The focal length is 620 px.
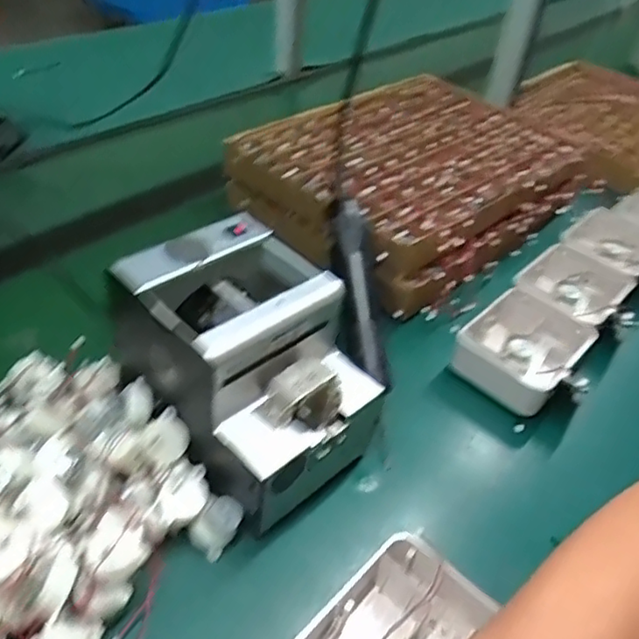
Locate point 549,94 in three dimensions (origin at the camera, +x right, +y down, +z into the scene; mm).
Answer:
(394, -387, 1065)

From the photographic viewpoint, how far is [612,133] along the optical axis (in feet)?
3.27

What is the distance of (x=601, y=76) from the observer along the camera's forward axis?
3.845 feet

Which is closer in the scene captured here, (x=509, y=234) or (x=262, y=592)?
(x=262, y=592)

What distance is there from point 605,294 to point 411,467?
13.71 inches

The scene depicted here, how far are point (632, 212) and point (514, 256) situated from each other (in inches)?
7.99

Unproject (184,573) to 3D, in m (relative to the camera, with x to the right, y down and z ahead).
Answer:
(-0.093, 0.175, 0.427)

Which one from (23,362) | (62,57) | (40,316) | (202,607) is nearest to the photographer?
(202,607)

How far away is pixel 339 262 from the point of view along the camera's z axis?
1.943 ft

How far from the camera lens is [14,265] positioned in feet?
2.79

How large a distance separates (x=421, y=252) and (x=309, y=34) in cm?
137.6

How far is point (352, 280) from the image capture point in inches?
22.31

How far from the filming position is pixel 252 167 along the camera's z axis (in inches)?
27.74

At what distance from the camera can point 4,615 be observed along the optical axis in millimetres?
362

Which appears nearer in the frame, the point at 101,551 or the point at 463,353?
the point at 101,551

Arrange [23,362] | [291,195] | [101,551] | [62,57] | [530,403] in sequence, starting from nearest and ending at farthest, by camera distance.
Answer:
[101,551] < [23,362] < [530,403] < [291,195] < [62,57]

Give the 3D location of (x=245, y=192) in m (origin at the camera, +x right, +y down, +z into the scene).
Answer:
(-0.090, -0.155, 0.753)

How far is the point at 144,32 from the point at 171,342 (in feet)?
3.64

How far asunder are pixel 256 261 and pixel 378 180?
0.26m

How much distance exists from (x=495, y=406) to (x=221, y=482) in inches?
10.79

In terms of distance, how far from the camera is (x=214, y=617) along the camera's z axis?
1.382ft

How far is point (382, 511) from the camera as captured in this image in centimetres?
49.6
